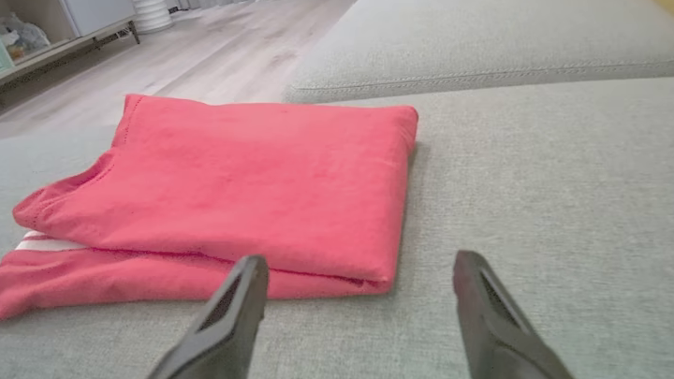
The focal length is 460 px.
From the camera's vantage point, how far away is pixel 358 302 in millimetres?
197

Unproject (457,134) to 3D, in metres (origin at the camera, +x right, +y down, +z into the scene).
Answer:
(0.081, -0.037, 0.314)

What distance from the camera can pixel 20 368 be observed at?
8.15 inches

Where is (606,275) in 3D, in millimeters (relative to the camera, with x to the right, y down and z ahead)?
(112, 36, 185)

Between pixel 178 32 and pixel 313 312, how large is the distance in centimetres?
320.0

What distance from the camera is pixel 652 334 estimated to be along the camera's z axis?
0.159m

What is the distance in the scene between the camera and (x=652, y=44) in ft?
1.724

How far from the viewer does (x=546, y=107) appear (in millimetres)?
338

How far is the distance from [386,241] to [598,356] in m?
0.092

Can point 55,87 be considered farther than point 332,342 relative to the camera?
Yes

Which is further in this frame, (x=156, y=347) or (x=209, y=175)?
(x=209, y=175)

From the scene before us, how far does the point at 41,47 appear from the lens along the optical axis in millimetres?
2470

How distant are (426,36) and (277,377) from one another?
0.558 m

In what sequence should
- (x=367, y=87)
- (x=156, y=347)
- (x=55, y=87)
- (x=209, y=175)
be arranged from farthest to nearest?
1. (x=55, y=87)
2. (x=367, y=87)
3. (x=209, y=175)
4. (x=156, y=347)

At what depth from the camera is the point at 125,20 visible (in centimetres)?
284.8

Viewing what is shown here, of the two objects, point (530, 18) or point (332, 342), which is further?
point (530, 18)

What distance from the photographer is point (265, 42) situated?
2.403 metres

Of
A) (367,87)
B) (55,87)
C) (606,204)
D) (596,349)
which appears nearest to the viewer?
(596,349)

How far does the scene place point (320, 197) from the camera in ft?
0.723

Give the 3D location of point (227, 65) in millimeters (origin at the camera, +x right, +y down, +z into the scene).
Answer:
(-485, -552, 2138)

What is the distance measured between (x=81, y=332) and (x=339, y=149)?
0.504 ft

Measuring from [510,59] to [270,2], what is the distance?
128.58 inches

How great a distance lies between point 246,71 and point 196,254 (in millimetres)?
1881
